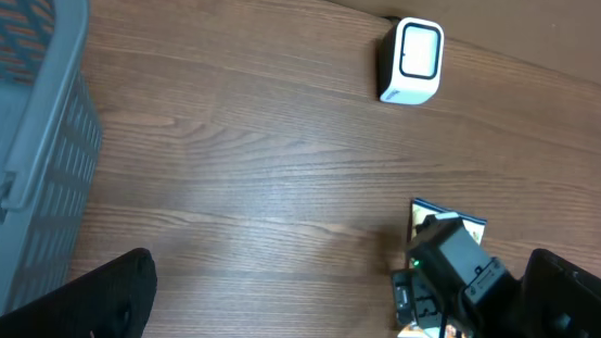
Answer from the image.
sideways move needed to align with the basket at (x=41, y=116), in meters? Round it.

Left by 0.16 m

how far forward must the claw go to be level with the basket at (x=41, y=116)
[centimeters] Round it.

11 cm

